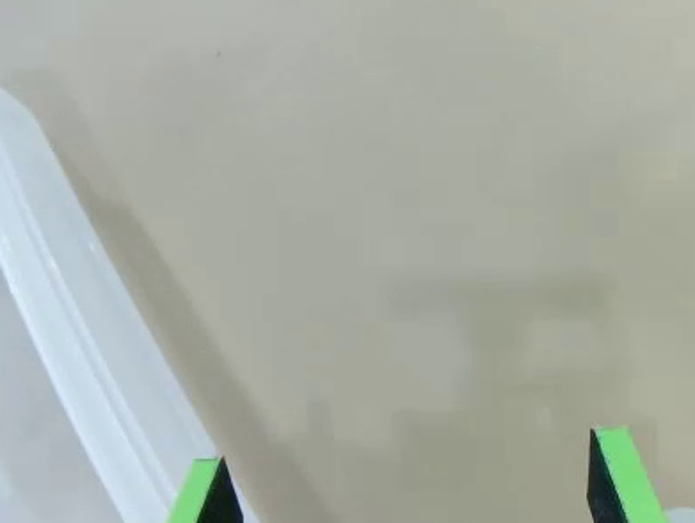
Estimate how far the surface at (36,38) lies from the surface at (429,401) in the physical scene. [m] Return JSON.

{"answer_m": 0.284}

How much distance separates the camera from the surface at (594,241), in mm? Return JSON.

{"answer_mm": 239}

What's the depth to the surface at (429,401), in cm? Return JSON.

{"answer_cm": 24.7}

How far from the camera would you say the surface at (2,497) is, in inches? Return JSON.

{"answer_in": 11.3}

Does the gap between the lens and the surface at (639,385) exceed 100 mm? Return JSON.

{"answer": true}

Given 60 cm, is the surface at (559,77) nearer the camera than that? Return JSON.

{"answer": true}

